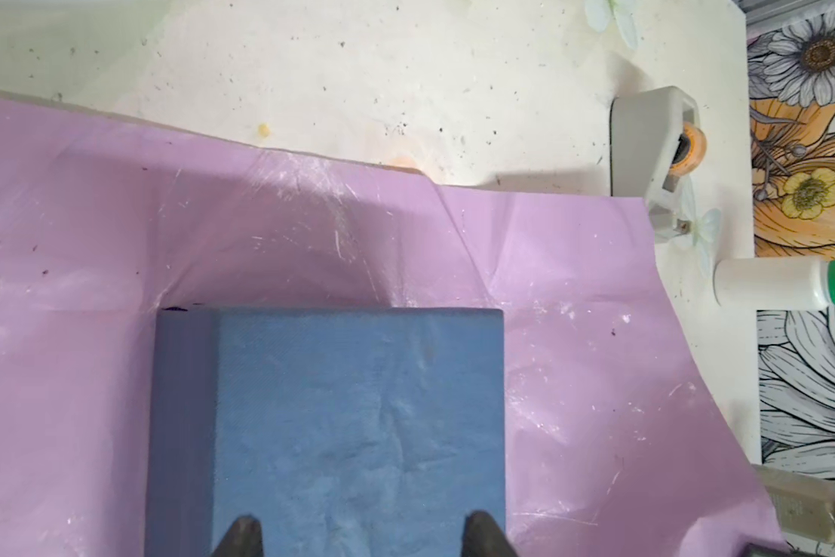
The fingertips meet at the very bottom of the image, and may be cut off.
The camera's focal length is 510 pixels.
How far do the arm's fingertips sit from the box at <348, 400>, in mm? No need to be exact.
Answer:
80 mm
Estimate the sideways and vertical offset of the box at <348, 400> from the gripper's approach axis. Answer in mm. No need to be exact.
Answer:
4 mm left, 31 mm down
